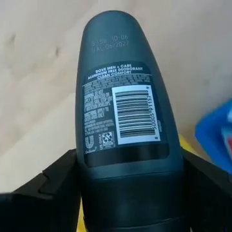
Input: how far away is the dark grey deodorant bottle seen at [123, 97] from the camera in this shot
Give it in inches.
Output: About 3.3 in.
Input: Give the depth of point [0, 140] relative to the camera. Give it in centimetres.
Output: About 23.3 cm.
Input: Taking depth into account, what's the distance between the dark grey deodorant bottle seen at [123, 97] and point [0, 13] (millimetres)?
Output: About 195 mm.
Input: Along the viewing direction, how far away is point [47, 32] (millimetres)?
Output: About 198 mm.
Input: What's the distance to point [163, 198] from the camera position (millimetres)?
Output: About 75 mm.
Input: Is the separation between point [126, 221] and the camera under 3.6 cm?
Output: Nope.
